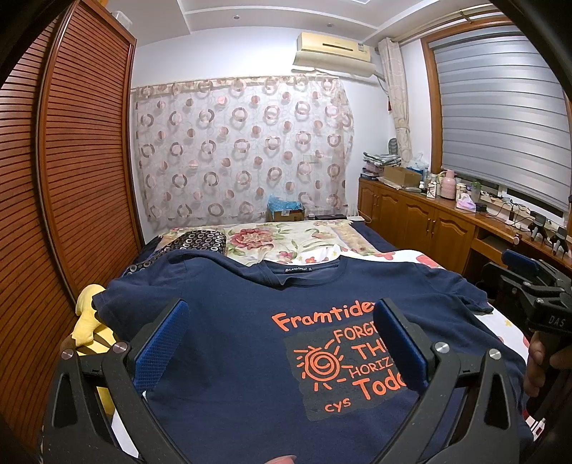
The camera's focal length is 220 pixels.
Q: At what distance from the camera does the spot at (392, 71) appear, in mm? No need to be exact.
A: 1466
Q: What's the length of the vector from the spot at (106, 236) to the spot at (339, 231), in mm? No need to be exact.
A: 1321
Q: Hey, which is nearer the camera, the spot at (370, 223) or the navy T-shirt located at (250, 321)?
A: navy T-shirt located at (250, 321)
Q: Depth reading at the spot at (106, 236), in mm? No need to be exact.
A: 775
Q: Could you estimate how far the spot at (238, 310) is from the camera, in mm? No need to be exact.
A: 313
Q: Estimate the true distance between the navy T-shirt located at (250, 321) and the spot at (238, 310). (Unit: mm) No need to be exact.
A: 26
